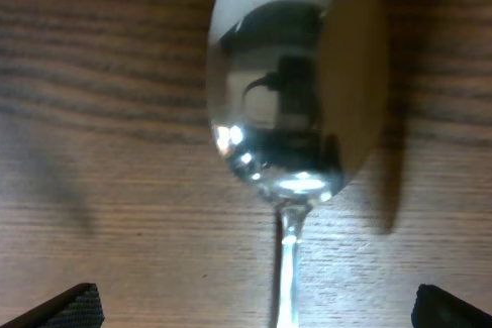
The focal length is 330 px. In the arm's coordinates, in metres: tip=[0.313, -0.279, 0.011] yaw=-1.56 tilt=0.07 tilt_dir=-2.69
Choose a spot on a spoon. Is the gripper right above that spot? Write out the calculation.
Spoon: at (298, 50)
Going straight down, the gripper lands at: (251, 253)
Gap right in the picture: about 0.010 m
Gap up in the picture: about 0.067 m
Picture right, in the arm's axes = (cos(yaw), sin(yaw)) = (cos(-1.56), sin(-1.56)) = (0.011, -1.000)
Picture up, in the arm's axes = (-sin(yaw), cos(yaw)) = (1.000, 0.011)
Move = gap right * picture right + gap up * picture up = 0.010 * (0.011, -1.000) + 0.067 * (1.000, 0.011) = (0.067, -0.009) m
Target = tip + move = (0.313, -0.279) + (0.067, -0.009) = (0.380, -0.288) m
Distance to move = sqrt(0.067^2 + (-0.009)^2) = 0.068 m
Lined up (within 0.02 m)? 0.068 >= 0.02, so no
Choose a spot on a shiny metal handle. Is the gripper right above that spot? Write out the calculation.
Shiny metal handle: at (293, 213)
Going straight down, the gripper lands at: (251, 253)
Gap right in the picture: about 0.011 m
Gap up in the picture: about 0.022 m
Picture right, in the arm's axes = (cos(yaw), sin(yaw)) = (cos(-1.56), sin(-1.56)) = (0.011, -1.000)
Picture up, in the arm's axes = (-sin(yaw), cos(yaw)) = (1.000, 0.011)
Move = gap right * picture right + gap up * picture up = 0.011 * (0.011, -1.000) + 0.022 * (1.000, 0.011) = (0.022, -0.011) m
Target = tip + move = (0.313, -0.279) + (0.022, -0.011) = (0.335, -0.290) m
Distance to move = sqrt(0.022^2 + (-0.011)^2) = 0.025 m
Lined up (within 0.02 m)? 0.025 >= 0.02, so no
